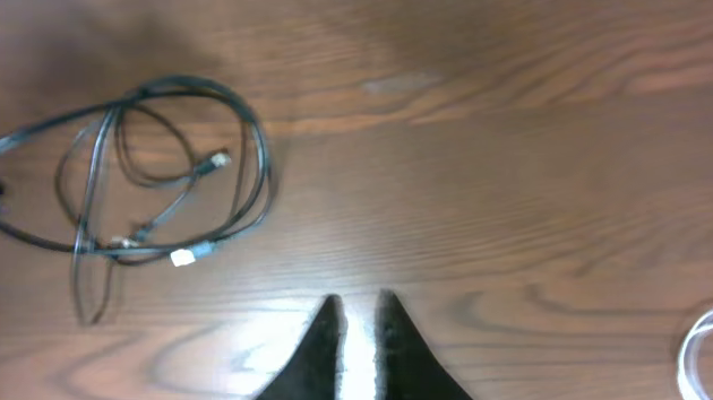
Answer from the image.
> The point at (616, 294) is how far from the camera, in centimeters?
37.4 centimeters
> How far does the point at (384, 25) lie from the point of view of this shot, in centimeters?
38.4 centimeters
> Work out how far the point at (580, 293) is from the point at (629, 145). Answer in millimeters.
161 millimeters
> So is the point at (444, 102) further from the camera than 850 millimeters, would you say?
nope
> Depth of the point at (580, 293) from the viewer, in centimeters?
37.5 centimeters
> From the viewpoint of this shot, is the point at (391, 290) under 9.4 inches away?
nope
